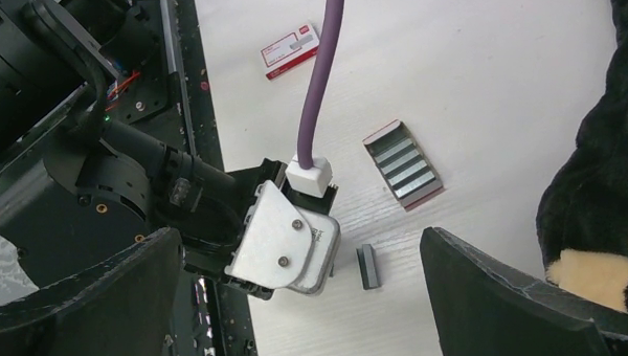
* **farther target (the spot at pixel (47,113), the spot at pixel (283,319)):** spot at pixel (283,319)
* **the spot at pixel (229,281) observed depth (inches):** 11.4
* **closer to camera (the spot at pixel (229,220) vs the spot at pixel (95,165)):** spot at pixel (95,165)
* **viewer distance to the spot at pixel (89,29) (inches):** 18.9
